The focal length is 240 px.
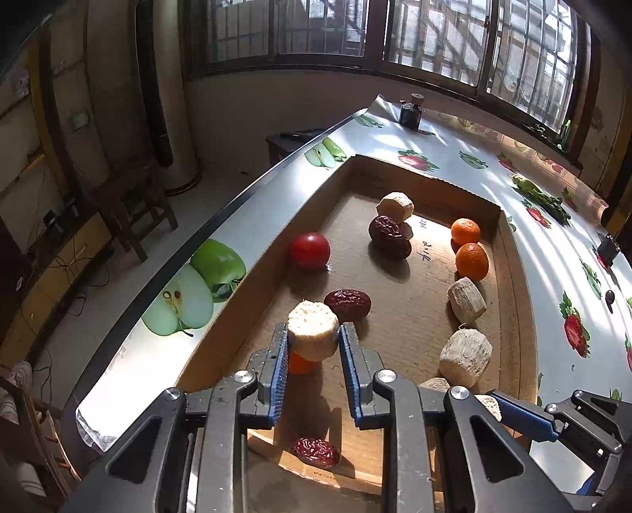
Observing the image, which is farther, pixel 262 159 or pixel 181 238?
pixel 262 159

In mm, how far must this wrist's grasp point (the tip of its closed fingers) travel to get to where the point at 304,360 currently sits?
20

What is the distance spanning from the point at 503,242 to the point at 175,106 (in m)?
1.843

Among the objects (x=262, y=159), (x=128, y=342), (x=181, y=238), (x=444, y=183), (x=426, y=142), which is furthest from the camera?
(x=262, y=159)

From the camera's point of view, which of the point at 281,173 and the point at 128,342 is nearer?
the point at 128,342

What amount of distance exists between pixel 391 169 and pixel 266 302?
21.1 cm

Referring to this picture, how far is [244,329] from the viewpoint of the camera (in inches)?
5.93

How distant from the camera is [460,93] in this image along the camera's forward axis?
88.7 centimetres

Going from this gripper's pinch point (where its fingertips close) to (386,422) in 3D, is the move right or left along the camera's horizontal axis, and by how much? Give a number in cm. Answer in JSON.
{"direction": "right", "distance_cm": 2.3}

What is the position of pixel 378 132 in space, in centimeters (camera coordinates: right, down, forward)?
(13.6, -28.6, 45.4)

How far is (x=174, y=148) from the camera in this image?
1.350 metres

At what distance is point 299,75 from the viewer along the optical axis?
1051 mm

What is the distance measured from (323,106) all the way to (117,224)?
1386 millimetres

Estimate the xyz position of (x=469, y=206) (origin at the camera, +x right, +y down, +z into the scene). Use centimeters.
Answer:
(18.8, -7.2, 24.6)

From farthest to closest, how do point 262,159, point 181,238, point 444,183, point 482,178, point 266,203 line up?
point 262,159, point 181,238, point 482,178, point 444,183, point 266,203

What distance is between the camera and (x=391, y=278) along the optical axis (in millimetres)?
192

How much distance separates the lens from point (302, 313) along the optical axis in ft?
0.384

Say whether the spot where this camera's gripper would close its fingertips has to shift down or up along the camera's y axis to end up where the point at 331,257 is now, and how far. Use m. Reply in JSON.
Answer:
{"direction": "up", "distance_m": 0.042}

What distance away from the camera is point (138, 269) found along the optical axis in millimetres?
1106

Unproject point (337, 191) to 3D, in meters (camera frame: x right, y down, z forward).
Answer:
(0.024, -0.080, 0.253)

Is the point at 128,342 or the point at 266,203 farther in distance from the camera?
the point at 266,203

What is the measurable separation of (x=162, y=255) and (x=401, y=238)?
1.362 meters

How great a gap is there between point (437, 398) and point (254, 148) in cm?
173.6

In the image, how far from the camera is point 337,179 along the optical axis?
0.248 metres

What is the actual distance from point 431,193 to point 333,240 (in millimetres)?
144

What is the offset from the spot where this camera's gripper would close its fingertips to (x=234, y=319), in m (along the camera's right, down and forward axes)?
(-0.049, -0.002, 0.009)

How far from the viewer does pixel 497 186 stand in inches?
13.81
